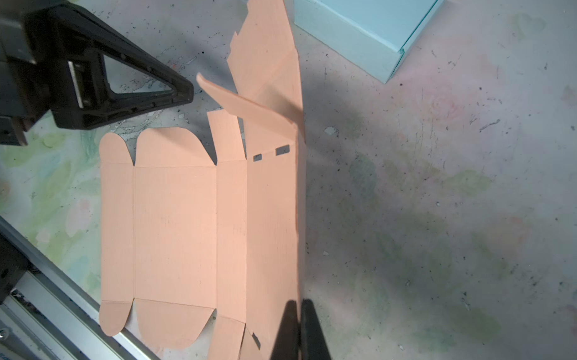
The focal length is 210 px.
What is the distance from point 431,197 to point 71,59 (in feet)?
1.05

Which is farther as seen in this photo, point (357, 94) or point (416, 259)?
point (357, 94)

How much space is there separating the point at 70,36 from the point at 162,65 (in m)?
0.05

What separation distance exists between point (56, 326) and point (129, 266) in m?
0.11

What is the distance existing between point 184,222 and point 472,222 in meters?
0.31

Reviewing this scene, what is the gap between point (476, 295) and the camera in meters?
0.21

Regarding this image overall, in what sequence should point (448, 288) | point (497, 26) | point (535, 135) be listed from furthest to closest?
point (497, 26), point (535, 135), point (448, 288)

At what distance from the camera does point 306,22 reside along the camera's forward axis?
287 millimetres

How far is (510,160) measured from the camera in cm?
23.5

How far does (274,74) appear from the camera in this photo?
142 millimetres

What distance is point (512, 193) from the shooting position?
0.23 metres

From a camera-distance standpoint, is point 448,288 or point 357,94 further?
point 357,94

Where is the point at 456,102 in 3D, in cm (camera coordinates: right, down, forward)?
(20.6, -8.9, 25.7)

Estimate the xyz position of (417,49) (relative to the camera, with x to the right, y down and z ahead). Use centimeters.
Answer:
(16.9, -15.8, 27.7)

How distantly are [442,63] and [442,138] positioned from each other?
0.10 m

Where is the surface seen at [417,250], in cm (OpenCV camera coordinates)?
(14.1, 7.2, 22.3)

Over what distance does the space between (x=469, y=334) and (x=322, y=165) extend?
22.3 cm

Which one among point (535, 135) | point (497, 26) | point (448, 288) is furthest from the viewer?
point (497, 26)

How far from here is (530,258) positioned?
211 mm

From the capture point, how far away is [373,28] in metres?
0.24

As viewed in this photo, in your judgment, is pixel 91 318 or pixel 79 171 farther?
pixel 79 171

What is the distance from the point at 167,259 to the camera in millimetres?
228

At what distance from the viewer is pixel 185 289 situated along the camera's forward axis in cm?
22.0
